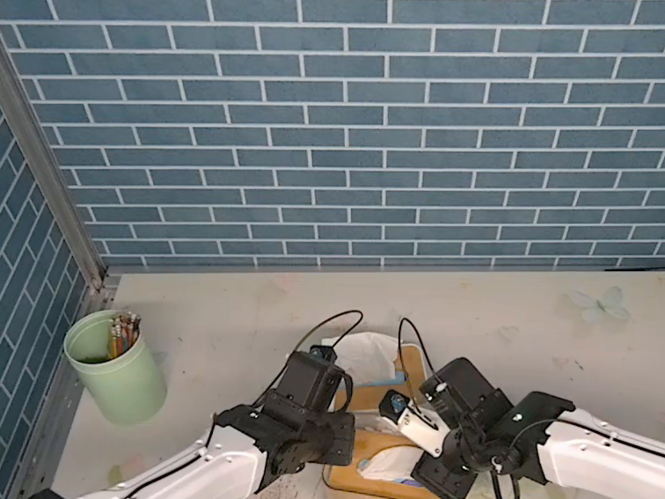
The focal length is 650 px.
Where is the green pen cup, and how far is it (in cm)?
(127, 386), 92.6 cm
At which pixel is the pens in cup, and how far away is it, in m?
(122, 330), 0.906 m
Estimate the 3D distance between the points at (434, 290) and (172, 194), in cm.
49.7
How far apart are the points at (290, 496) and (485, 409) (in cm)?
38.9
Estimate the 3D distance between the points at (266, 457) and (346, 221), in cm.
65.3
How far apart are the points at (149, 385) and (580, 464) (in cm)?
67.7
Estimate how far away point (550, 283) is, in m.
1.236
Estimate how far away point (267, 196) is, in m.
1.136
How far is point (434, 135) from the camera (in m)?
1.043
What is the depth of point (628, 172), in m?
1.100
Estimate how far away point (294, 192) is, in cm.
112.7
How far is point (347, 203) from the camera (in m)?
1.149
